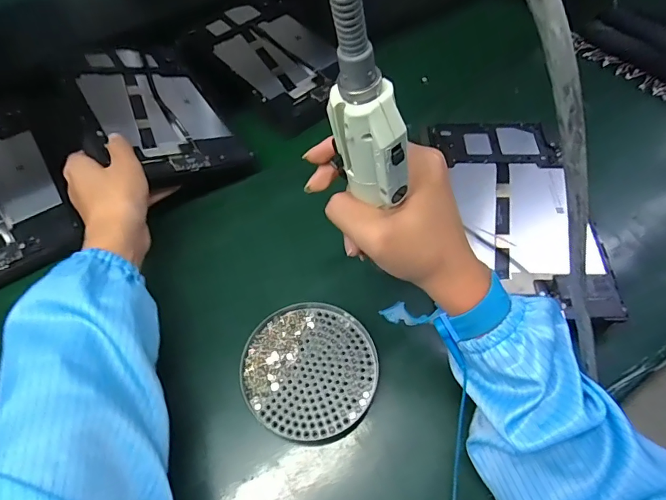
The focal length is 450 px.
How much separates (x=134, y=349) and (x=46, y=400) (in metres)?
0.06

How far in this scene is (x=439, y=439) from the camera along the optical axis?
368mm

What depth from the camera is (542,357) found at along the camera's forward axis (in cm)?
28.2

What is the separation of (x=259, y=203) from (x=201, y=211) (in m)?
0.06

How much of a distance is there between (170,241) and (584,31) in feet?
2.00

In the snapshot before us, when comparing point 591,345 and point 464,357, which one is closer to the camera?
point 464,357

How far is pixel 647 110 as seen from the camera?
0.58m

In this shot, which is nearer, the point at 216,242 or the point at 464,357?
the point at 464,357

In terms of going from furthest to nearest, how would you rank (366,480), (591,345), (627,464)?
(591,345) → (366,480) → (627,464)

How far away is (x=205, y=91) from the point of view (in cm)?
55.7

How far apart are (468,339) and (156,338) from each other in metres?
0.23

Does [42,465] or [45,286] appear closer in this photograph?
[42,465]

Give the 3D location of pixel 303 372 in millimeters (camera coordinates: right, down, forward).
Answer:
(-26, 105, 384)

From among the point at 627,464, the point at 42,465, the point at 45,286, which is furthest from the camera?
the point at 45,286

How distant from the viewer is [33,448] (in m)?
0.24

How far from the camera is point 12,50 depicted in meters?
0.95

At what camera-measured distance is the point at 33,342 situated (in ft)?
0.94

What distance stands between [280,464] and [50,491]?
17.1 centimetres

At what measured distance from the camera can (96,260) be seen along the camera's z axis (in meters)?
0.33

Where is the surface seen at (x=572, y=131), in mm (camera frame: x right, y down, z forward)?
(86, -43, 160)

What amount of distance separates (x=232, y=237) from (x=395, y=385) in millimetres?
240

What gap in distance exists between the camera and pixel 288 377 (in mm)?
381

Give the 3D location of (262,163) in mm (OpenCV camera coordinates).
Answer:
(-80, -97, 502)
